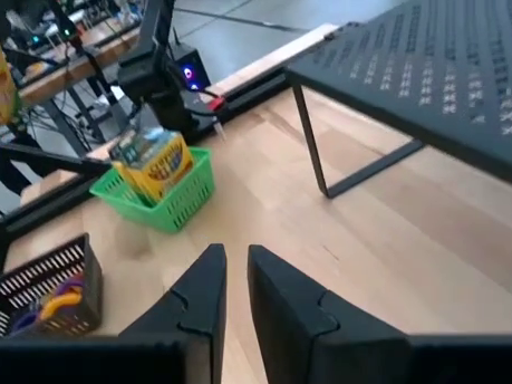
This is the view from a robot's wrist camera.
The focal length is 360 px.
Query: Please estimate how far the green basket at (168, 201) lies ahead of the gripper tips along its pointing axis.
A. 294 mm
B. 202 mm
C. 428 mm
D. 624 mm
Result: A. 294 mm
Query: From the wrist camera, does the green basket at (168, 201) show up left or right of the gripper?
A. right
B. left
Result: B. left
